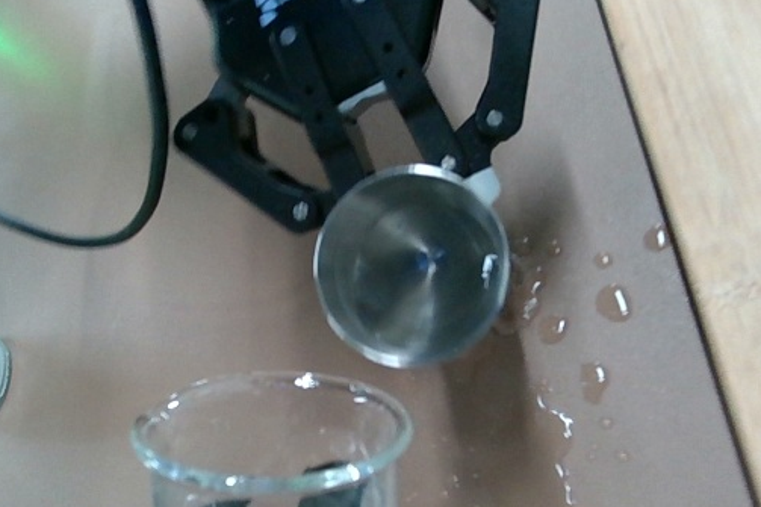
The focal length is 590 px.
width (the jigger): 5.5 cm
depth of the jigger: 17.2 cm
